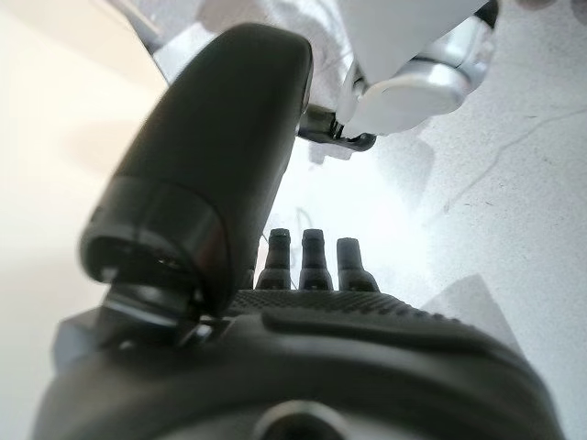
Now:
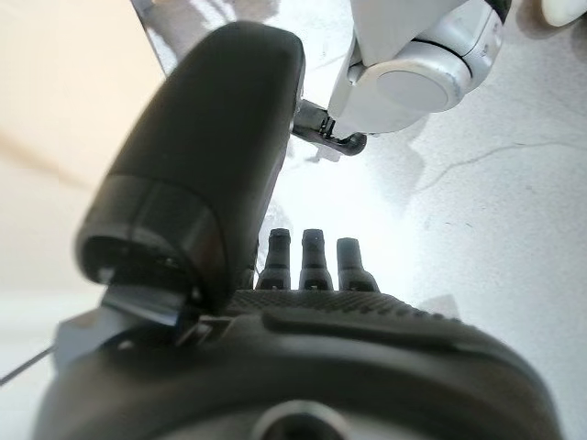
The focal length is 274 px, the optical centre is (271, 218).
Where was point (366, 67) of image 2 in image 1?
[368, 85]
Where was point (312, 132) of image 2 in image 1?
[320, 134]
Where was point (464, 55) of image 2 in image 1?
[459, 65]
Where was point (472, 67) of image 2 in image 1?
[468, 73]
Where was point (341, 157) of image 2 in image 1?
[352, 153]
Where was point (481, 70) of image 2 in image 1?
[479, 75]
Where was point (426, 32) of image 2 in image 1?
[421, 53]
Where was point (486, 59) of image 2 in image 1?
[480, 65]
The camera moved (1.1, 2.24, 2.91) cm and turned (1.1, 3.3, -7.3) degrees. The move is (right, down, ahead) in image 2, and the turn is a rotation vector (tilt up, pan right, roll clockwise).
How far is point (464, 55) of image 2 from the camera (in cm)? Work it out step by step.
Match in image 1: (459, 65)
Lens distortion: small
With the camera's turn undone = (459, 65) rotated by (-1.1, -3.3, 7.3) degrees = (452, 100)
Disparity in y = 100 - 55 = 45 px
Pixels from centre = 100 - 218 = -118 px
Depth = (focal length × move down - pixels from centre × move ahead) / disparity = (274 × 2.24 - (-118) × 2.91) / 45 = (613.76 - (-343.38)) / 45 = 957.14 / 45 = 21.3 cm
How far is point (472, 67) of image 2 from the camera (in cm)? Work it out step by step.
Match in image 1: (468, 73)
Lens distortion: small
With the camera's turn undone = (468, 73) rotated by (-1.1, -3.3, 7.3) degrees = (459, 109)
Disparity in y = 109 - 67 = 42 px
Pixels from centre = 109 - 218 = -109 px
Depth = (focal length × move down - pixels from centre × move ahead) / disparity = (274 × 2.24 - (-109) × 2.91) / 42 = (613.76 - (-317.19)) / 42 = 930.95 / 42 = 22.2 cm
